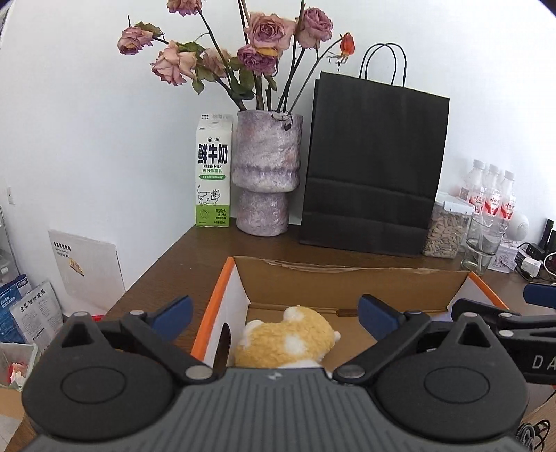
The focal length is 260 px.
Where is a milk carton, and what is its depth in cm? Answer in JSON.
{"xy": [213, 135], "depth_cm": 47.0}
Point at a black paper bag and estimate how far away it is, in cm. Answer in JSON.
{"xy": [377, 137], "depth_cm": 41.9}
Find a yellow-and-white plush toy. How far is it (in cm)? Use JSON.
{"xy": [300, 341], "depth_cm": 20.1}
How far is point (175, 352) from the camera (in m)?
0.067
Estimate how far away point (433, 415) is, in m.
0.037
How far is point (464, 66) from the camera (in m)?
0.400
